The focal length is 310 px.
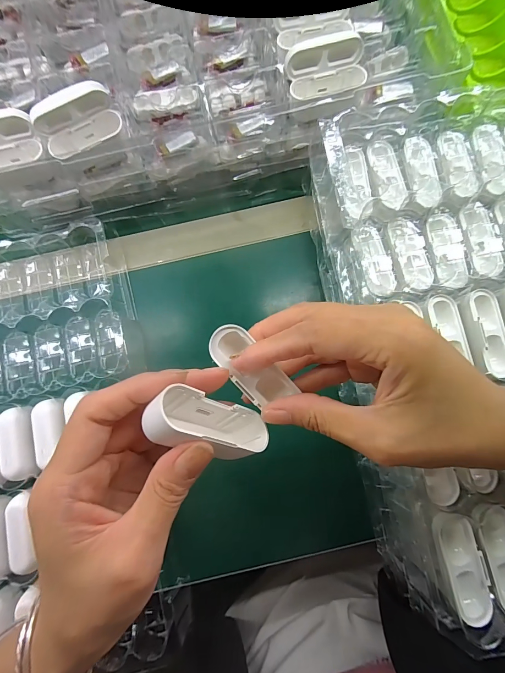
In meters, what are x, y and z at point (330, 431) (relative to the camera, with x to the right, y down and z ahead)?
(0.038, 0.047, 0.154)

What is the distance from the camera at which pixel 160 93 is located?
1.003 feet

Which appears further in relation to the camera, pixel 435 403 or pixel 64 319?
pixel 64 319

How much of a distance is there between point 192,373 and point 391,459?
0.100 meters

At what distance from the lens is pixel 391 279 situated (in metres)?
0.259

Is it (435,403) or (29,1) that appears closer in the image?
(435,403)

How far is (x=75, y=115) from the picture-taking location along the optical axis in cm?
26.1

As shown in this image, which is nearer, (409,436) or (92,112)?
(409,436)

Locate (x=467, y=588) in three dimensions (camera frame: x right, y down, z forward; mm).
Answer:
(144, 169, 210)

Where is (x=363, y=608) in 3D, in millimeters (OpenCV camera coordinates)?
(107, 264, 304)

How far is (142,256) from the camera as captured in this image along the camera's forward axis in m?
0.333

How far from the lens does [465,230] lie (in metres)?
0.266

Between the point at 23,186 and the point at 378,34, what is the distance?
374 mm

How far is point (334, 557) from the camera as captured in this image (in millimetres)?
349

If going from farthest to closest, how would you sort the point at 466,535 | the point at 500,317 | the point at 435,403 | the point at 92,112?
the point at 92,112
the point at 500,317
the point at 466,535
the point at 435,403

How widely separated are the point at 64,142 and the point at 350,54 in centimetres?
25.6

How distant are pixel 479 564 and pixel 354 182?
301mm

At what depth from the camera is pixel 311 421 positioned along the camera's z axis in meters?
0.158

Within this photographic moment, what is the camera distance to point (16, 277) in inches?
12.71

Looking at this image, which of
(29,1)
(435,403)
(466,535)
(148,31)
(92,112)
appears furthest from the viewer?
(148,31)

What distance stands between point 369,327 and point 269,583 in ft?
1.228

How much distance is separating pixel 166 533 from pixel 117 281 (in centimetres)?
25.2

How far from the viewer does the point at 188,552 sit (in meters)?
0.283
